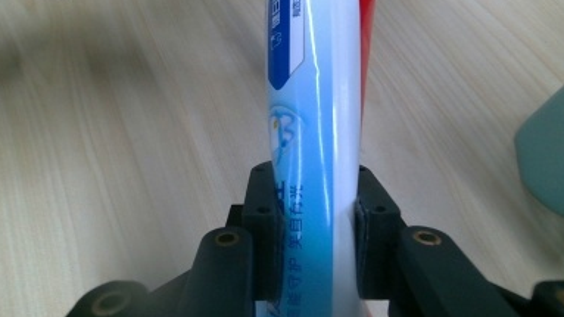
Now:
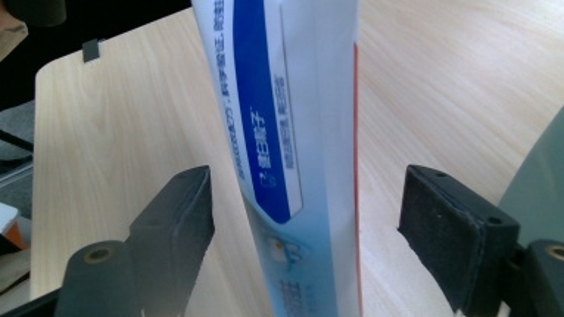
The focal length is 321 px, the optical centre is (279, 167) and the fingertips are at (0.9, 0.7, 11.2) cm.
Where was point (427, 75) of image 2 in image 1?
out of view
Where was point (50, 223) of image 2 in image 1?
out of view
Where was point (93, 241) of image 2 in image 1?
[34, 153]
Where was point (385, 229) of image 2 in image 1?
[394, 149]
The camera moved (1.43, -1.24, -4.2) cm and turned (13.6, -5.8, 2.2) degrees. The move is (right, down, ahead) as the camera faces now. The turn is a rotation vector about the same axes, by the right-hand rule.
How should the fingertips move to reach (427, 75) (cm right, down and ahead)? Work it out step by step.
Same point in image 1: out of view, so can't triangulate
Depth by eye ≈ 30.2 cm
Right of the camera ≈ 14.1 cm
Down from the camera ≈ -8.7 cm
From the fingertips = (right, down, depth) - fingertips = (14.1, -8.7, 30.2) - (0.9, 0.7, 11.2) = (13.2, -9.4, 19.0) cm
Would the fingertips close on that exact spot? no
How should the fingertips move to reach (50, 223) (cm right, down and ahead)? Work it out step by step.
Same point in image 1: out of view, so can't triangulate
Depth by eye ≈ 26.8 cm
Right of the camera ≈ -19.3 cm
Down from the camera ≈ 4.7 cm
From the fingertips = (right, down, depth) - fingertips = (-19.3, 4.7, 26.8) - (0.9, 0.7, 11.2) = (-20.2, 4.0, 15.6) cm
Would the fingertips close on that exact spot? no
